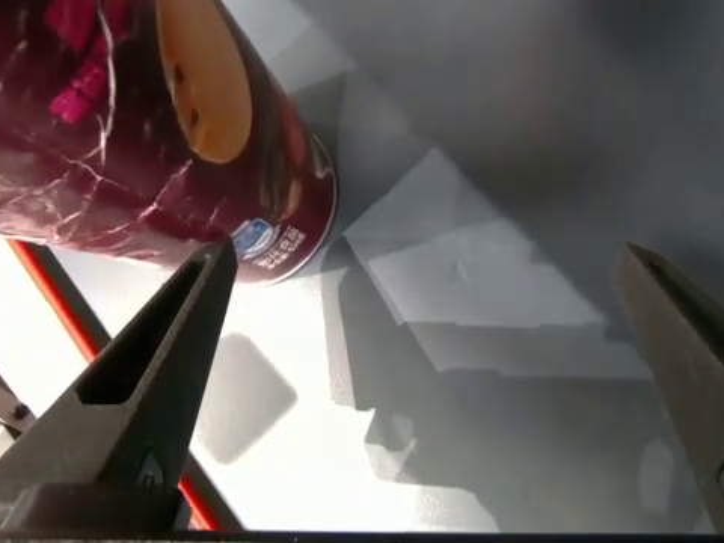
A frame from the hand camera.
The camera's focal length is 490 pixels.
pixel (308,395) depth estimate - 18.2 centimetres.
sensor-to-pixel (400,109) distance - 19.5 centimetres.
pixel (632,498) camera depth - 15.6 centimetres.
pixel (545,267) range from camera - 17.4 centimetres.
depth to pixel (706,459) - 8.4 centimetres.
